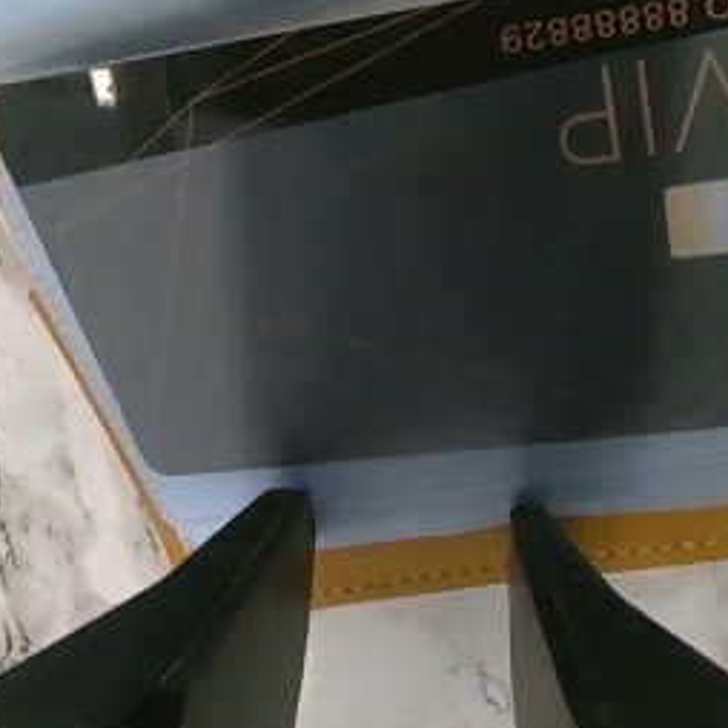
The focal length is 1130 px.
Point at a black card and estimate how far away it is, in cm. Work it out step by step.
Pixel: (520, 216)
Opposite edges: (395, 16), (465, 449)
Size in the image = √((465 − 395)² + (449 − 16)²) = 439 px
Actual size ≈ 5.2 cm
Distance from the camera = focal length × actual size ÷ size in the image = 1130 × 5.2 ÷ 439 = 13.4 cm
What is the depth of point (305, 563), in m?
0.148
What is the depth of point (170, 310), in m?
0.134
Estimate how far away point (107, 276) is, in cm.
13.3
